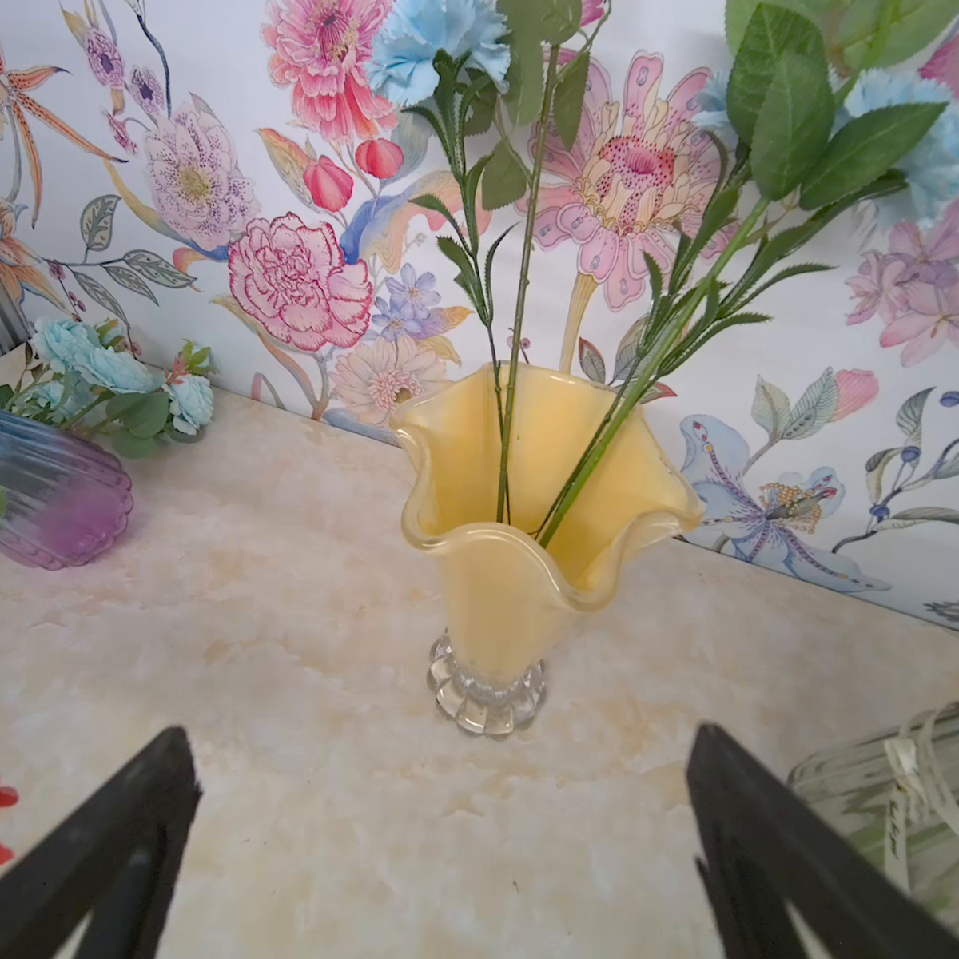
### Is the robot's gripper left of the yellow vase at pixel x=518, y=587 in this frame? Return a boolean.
True

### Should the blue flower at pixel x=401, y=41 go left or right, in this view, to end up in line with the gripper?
Right

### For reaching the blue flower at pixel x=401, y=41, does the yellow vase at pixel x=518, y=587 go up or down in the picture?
Up

